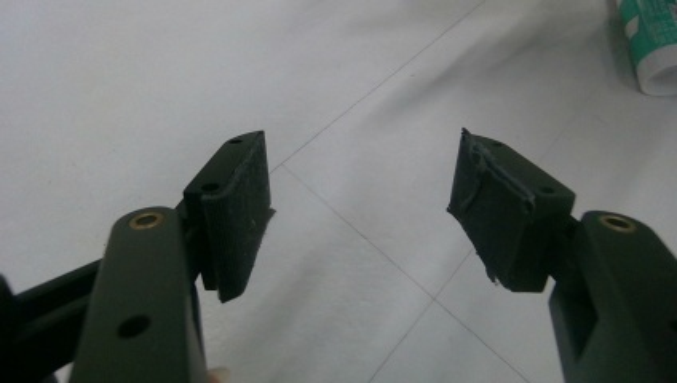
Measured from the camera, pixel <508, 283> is 86 mm away.
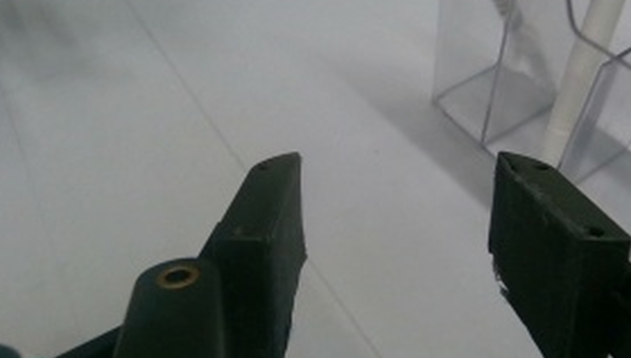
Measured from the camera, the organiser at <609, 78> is 149 mm away.
